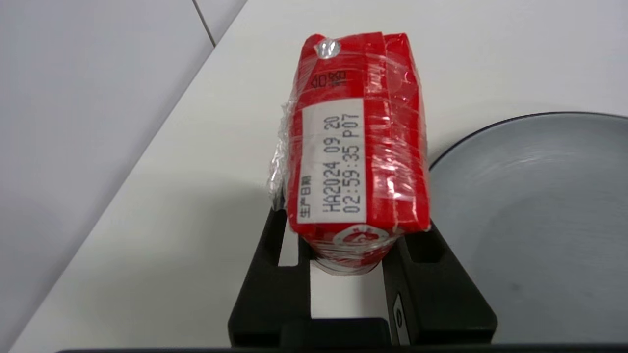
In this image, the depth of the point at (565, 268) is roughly 175 millimetres.
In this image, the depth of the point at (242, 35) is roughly 314 millimetres.
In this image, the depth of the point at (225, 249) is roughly 212 millimetres.
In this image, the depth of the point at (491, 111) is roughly 235 millimetres.
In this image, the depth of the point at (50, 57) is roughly 183 millimetres.
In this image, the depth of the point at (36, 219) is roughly 197 millimetres.
